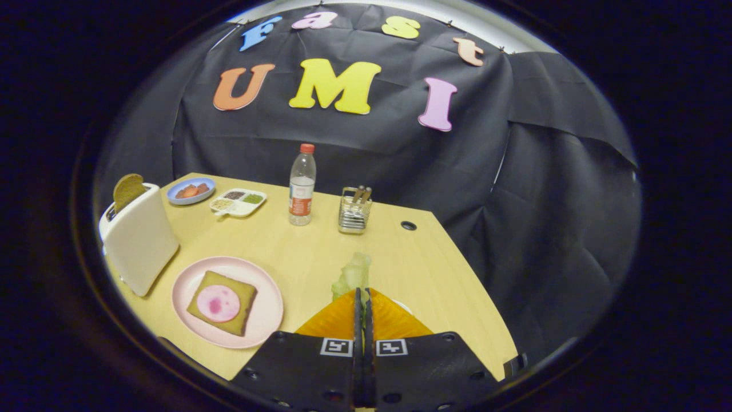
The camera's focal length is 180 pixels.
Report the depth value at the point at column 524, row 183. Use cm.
60.6cm
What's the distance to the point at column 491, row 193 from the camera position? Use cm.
80.3cm
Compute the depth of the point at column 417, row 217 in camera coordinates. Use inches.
26.6in
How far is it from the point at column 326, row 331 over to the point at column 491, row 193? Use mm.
988mm
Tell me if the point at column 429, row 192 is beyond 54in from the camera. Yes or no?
no
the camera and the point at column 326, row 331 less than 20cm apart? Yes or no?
yes
